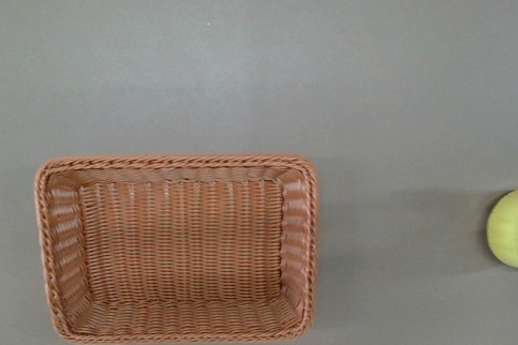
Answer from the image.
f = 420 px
Compute the real length of the brown basket located at (176, 249). Use inches. Tell me briefly.
Answer:
In real life, the brown basket located at (176, 249) is about 13.5 in long.
How wide is the brown basket located at (176, 249) from the gripper's point of view? Use inches. Tell me briefly.
Answer:
The width across the brown basket located at (176, 249) works out to 9.5 in.
